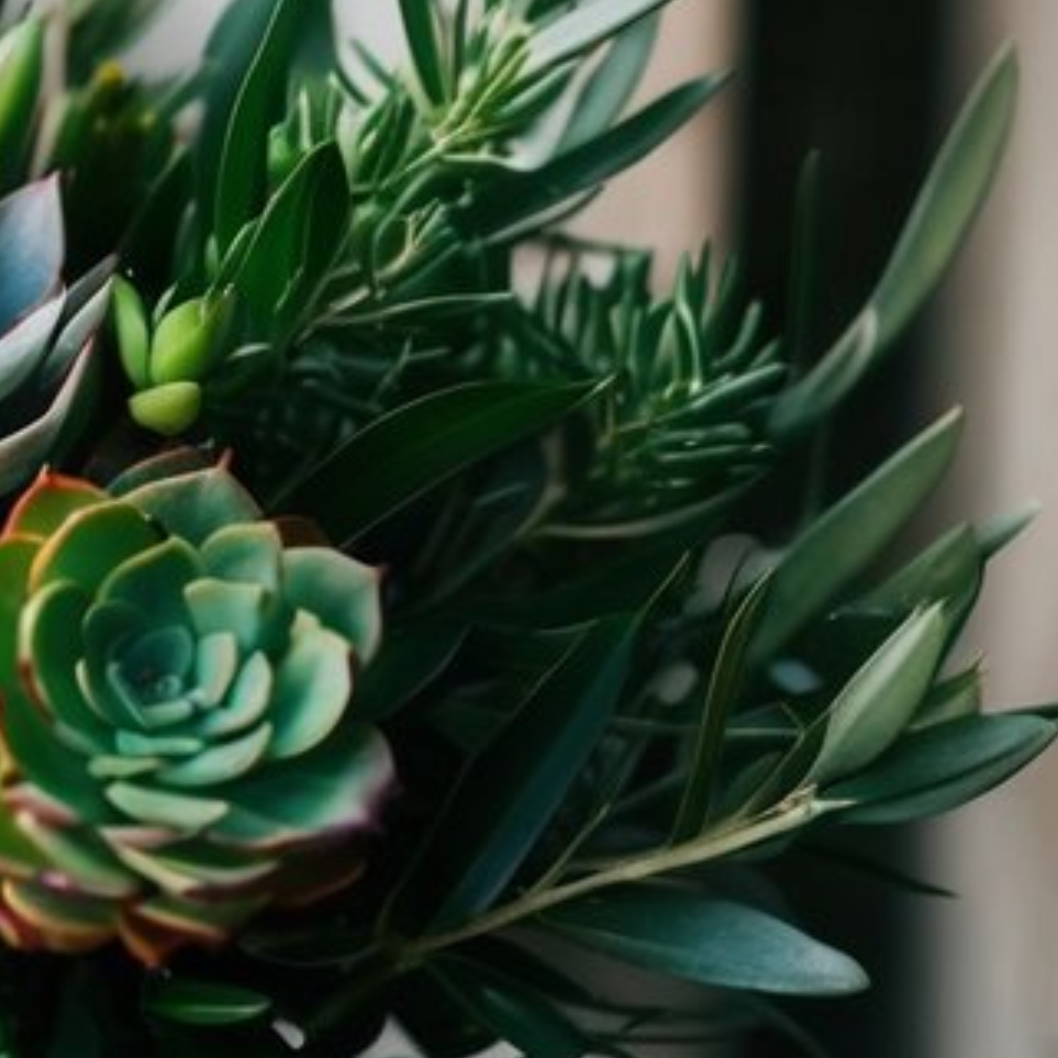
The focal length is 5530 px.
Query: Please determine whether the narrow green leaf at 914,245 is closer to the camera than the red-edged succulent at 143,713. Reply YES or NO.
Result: NO
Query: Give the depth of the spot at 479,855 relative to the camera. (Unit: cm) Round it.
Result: 80 cm
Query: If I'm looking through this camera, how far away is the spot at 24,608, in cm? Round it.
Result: 75 cm
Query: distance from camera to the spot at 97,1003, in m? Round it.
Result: 0.81 m
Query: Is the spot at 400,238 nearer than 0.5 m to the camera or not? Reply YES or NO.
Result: NO
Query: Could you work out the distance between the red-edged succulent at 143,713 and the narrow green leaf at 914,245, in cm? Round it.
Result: 20 cm
